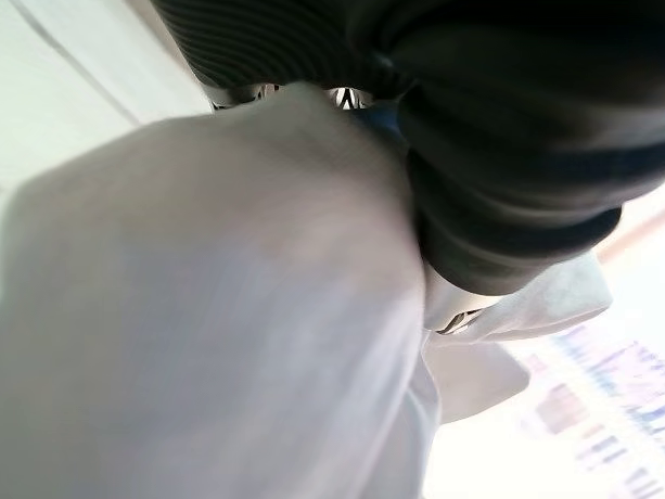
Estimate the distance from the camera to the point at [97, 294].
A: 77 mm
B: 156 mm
A
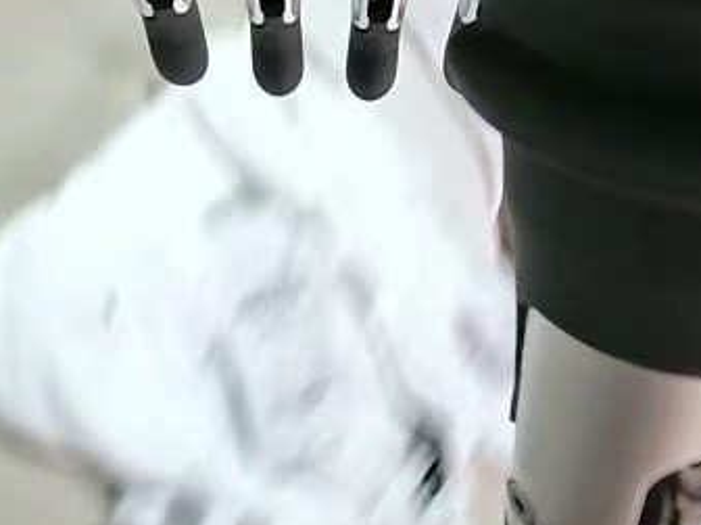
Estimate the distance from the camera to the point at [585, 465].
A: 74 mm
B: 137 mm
A
